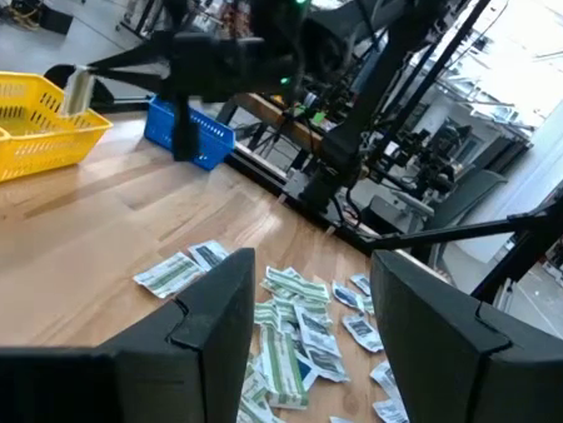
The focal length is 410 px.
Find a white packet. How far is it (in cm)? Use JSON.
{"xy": [364, 333], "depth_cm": 49.7}
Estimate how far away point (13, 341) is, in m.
0.250
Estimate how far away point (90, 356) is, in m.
0.035
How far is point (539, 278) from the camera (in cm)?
409.5
